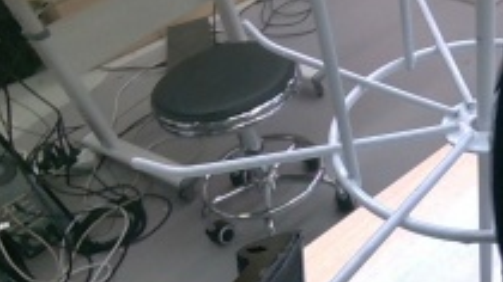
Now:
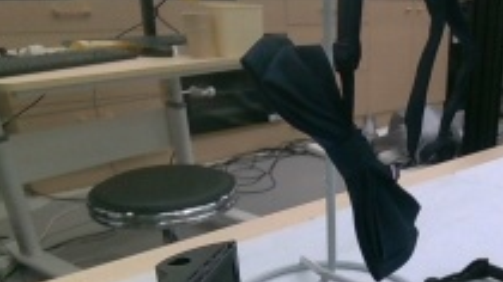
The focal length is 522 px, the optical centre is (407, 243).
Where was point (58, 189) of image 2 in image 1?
[110, 59]
